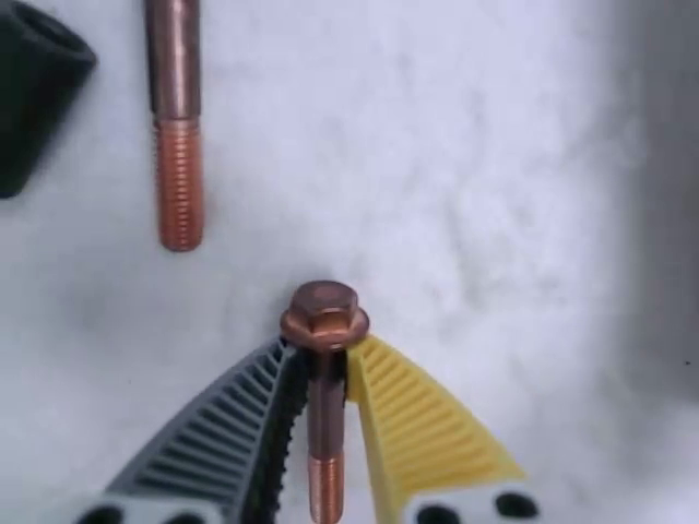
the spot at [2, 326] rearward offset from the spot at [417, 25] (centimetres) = 2.3
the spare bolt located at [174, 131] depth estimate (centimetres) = 11.3
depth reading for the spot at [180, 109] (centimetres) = 11.2
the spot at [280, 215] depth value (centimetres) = 12.7
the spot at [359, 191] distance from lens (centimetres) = 12.5
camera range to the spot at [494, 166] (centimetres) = 12.2
